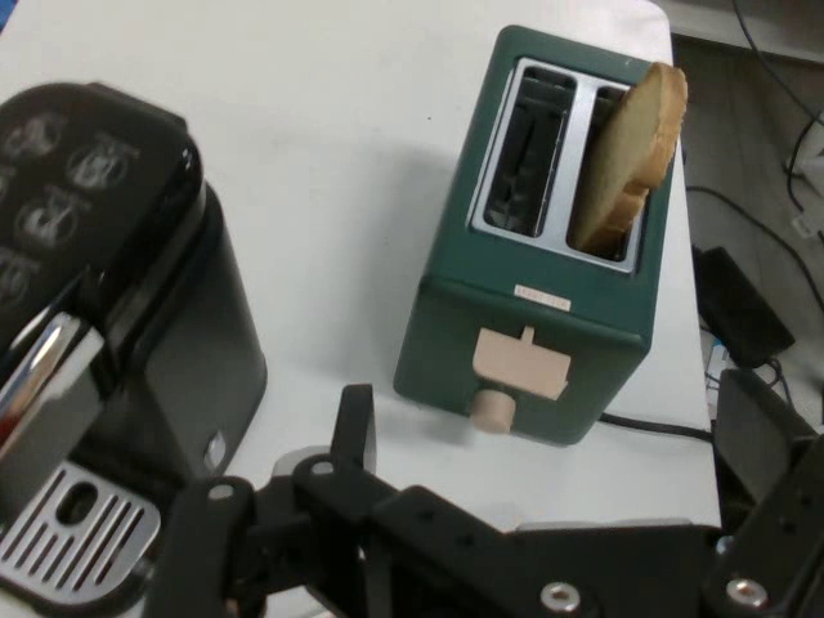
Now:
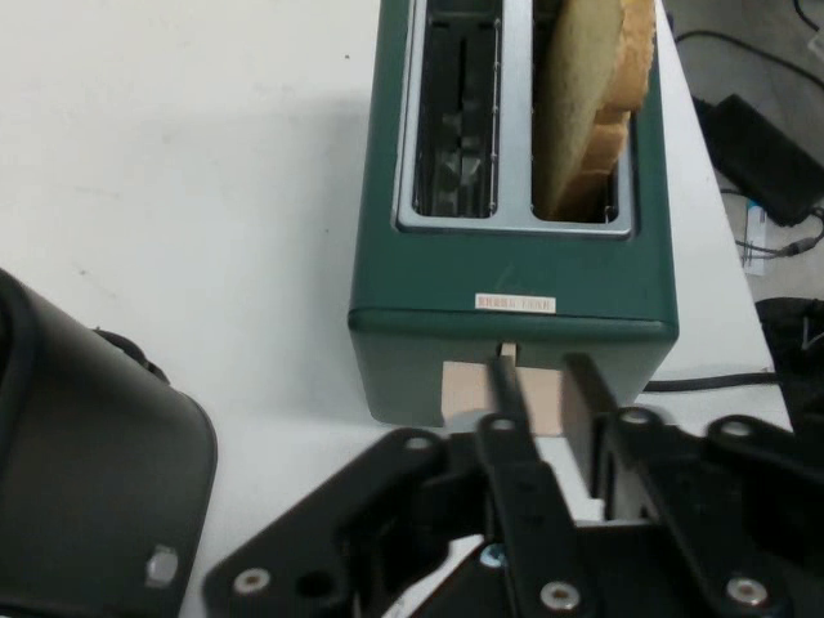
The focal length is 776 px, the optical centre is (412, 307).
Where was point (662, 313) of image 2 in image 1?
[642, 330]
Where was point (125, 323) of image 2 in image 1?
hidden
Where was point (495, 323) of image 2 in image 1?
[524, 308]
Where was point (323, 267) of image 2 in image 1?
[377, 269]
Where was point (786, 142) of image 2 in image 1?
[758, 297]
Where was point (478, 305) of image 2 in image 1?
[516, 292]
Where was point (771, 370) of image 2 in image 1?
[708, 430]
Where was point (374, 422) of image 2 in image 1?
[392, 394]
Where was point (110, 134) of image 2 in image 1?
[229, 129]
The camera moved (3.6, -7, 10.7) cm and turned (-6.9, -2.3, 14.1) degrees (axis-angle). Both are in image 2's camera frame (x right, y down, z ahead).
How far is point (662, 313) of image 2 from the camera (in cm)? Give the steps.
Match in image 1: (642, 330)
Lens distortion: small
With the camera's turn undone = (642, 330) rotated by (6.9, 2.3, -14.1) degrees = (665, 175)
Parallax in y = 175 - 313 = -138 px
Pixels from centre = 175 - 307 = -132 px
Depth = (focal length * move down - pixels from centre * move ahead) / parallax = (776 * (-7) - (-132) * 10.7) / (-138) = (-5432 - (-1412.4)) / (-138) = -4019.6 / (-138) = 29.1 cm
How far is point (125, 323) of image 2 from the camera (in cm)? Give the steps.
Match in image 1: hidden, so can't triangulate
Estimated depth ~ 47.0 cm
